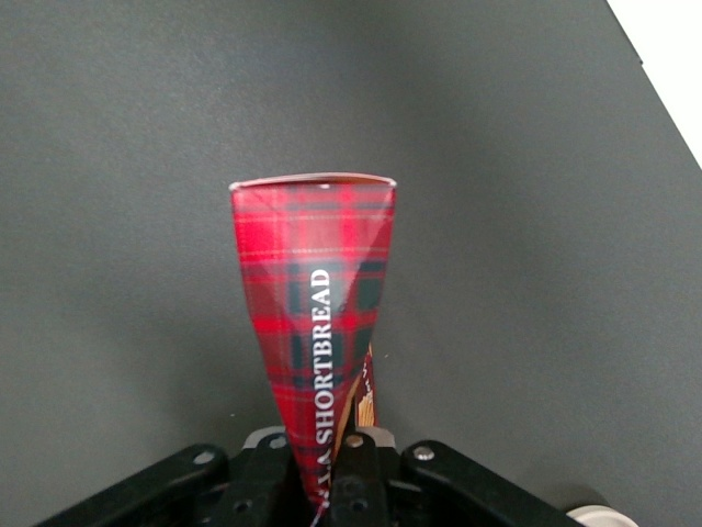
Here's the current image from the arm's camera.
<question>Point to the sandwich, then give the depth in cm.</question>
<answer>This image doesn't seem to have a sandwich in it.</answer>
<question>Point to the box, then give the depth in cm.</question>
<answer>column 316, row 320, 9.4 centimetres</answer>
